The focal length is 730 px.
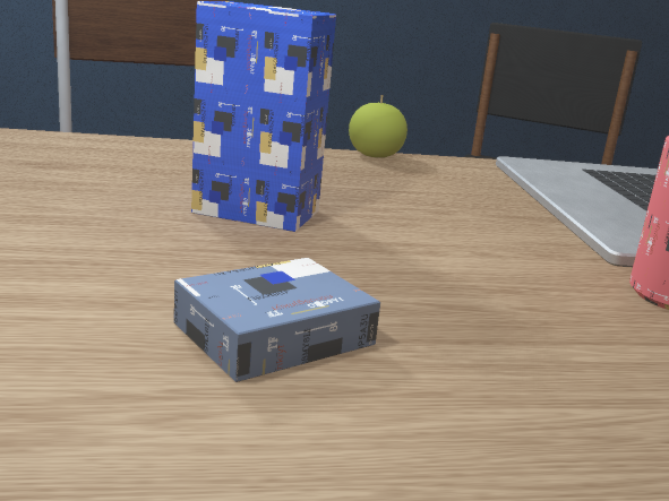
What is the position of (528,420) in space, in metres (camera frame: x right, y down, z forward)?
(0.099, 0.086, 0.367)

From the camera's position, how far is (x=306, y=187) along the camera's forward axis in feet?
2.007

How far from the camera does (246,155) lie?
23.47 inches

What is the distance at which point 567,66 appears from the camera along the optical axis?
204.3 centimetres

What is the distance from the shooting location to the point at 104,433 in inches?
12.84

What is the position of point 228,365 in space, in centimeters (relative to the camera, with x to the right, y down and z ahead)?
(-5.5, 6.0, 38.0)

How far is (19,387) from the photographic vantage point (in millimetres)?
355

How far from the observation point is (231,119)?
1.935 feet

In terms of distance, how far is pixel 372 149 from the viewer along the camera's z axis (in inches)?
34.24

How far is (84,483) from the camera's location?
29.4 centimetres

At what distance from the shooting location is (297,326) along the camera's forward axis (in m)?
0.387

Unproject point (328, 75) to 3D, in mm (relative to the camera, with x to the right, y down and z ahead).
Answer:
(-5, -149, 616)
